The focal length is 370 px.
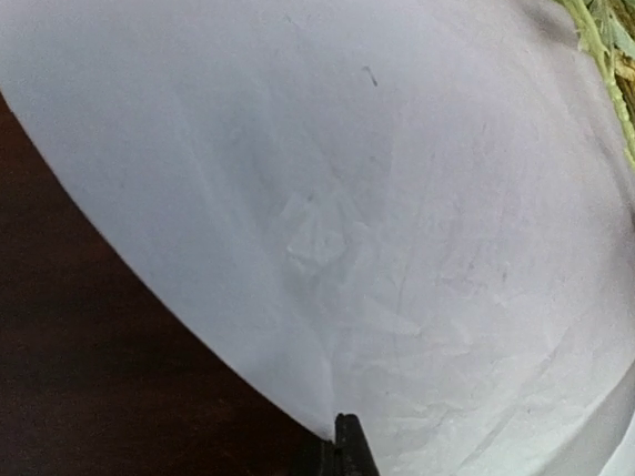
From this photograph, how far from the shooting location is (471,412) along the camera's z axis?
0.113 metres

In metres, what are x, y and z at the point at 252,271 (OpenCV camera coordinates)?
(-0.018, 0.009, 0.103)

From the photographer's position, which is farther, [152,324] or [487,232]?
[487,232]

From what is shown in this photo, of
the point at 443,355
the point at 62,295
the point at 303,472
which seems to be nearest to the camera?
the point at 303,472

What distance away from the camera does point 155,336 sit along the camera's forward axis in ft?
0.313

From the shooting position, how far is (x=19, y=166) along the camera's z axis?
9.1cm

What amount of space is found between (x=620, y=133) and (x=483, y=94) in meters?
0.104

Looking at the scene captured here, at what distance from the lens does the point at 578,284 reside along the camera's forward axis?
5.16 inches

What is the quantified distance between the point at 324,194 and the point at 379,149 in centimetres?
2.4

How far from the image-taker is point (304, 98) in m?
0.113

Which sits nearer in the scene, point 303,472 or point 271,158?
point 303,472

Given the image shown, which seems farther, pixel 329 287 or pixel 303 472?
pixel 329 287

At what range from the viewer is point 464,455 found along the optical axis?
0.363 ft

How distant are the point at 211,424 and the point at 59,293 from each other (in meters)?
0.058

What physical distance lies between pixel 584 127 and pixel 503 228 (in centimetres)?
8.3

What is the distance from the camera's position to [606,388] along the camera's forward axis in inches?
5.18

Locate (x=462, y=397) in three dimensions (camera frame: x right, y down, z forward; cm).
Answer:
(4.9, 5.4, 11.3)

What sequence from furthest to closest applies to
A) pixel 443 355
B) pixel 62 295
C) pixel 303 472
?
pixel 443 355 → pixel 62 295 → pixel 303 472

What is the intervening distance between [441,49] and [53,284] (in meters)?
0.158

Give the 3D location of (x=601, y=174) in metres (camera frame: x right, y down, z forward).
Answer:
(0.137, -0.031, 0.143)

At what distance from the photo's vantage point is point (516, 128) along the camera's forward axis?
0.433ft

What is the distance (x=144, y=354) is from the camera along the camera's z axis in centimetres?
9.4

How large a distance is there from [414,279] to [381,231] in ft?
0.060
